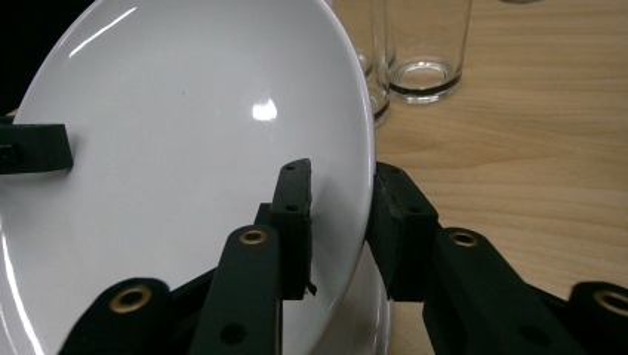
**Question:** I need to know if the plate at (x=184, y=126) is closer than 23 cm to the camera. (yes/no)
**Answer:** Yes

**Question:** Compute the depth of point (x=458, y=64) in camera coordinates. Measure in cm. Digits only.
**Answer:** 22.4

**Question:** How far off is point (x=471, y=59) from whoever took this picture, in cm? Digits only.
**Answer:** 26.4

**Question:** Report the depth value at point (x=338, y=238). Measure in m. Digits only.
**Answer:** 0.094

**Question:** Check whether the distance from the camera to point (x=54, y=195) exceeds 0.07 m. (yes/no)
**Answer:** Yes

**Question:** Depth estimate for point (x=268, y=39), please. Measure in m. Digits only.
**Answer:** 0.135

